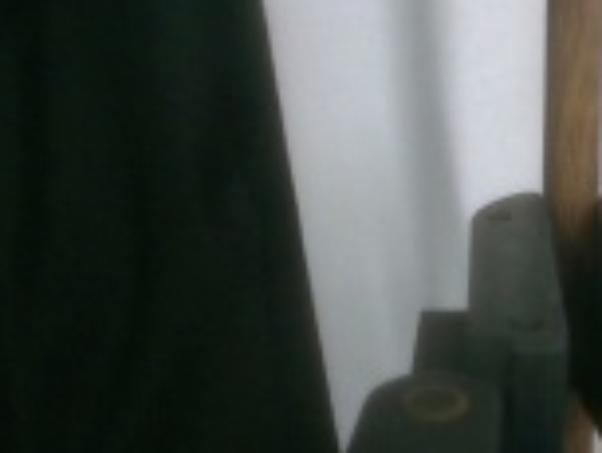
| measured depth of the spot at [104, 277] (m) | 0.19 |
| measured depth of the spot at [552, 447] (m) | 0.07 |
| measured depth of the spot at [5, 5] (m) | 0.19 |
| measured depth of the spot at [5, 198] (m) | 0.19 |
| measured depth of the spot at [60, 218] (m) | 0.19 |
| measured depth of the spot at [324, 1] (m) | 0.14 |
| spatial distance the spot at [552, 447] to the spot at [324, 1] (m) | 0.09 |
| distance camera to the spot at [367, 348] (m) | 0.15 |
